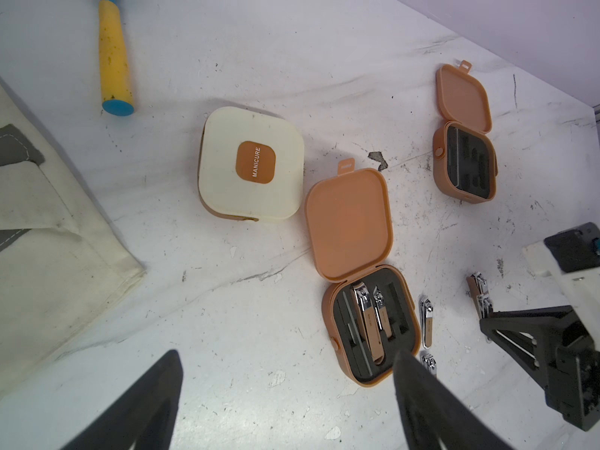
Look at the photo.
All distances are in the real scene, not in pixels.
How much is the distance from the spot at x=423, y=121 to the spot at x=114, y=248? About 43.4 cm.
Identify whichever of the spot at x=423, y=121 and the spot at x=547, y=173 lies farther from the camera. The spot at x=547, y=173.
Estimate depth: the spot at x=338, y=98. About 34.4 cm.
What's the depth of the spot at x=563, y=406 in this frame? About 22.5 cm.
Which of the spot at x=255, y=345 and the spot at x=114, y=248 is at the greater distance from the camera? The spot at x=255, y=345.
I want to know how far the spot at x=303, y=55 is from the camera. About 33.4 cm.
